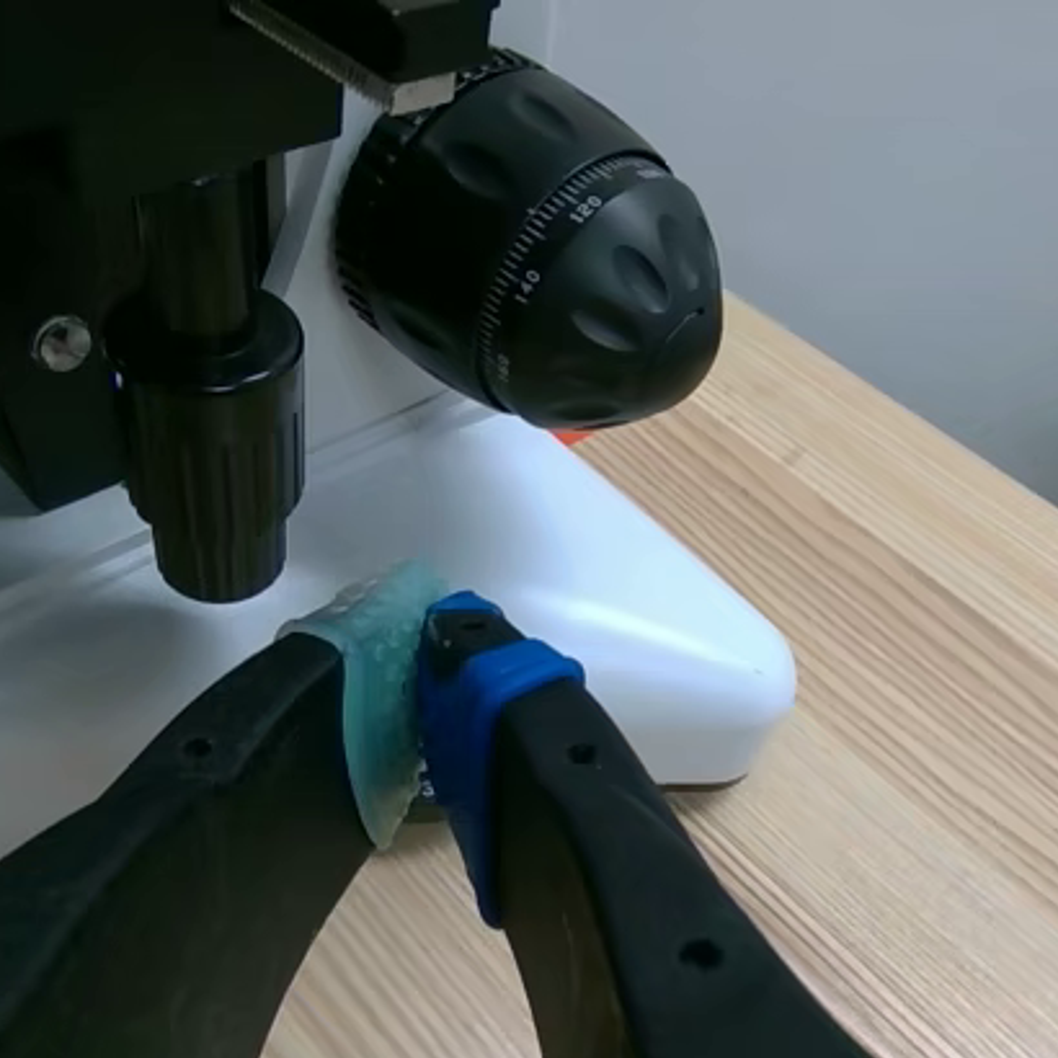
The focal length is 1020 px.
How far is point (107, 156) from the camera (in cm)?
10.7
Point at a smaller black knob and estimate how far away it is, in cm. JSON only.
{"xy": [519, 243], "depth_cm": 15.6}
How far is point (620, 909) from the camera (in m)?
0.071
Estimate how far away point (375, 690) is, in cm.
11.5
